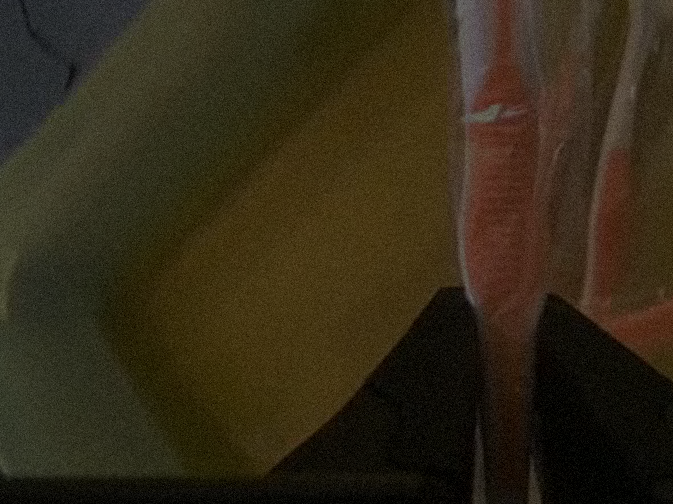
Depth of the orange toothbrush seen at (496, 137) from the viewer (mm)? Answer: 111 millimeters
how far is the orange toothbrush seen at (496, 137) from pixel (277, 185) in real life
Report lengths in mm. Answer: 123 millimeters
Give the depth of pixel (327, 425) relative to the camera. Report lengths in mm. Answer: 69 millimeters
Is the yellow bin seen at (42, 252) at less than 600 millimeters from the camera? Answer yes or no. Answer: yes
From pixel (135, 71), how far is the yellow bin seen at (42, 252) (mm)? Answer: 62 millimeters
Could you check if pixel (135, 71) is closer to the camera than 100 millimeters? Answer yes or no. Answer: no
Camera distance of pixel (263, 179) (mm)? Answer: 229 millimeters
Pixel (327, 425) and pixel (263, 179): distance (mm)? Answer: 165 millimeters
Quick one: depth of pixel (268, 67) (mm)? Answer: 211 millimeters
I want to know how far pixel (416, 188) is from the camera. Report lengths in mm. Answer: 206 millimeters
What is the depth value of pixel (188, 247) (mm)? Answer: 237 millimeters
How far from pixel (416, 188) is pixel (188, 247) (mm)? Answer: 76 millimeters
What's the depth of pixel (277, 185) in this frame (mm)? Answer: 227 millimeters
